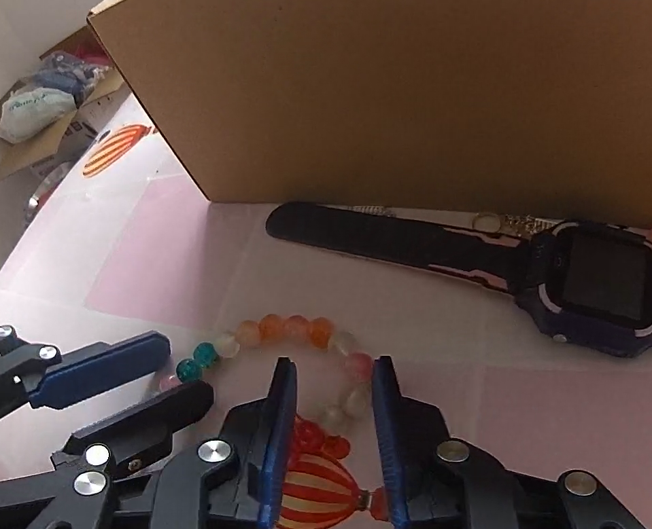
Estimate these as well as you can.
The dark watch at (593, 287) has a depth from the camera of eleven centimetres.
The point at (587, 171) has a depth from the camera of twelve centimetres.
The point at (259, 475) has a depth from the camera of eight centimetres.
The point at (81, 17) has a depth from the camera of ninety-nine centimetres.
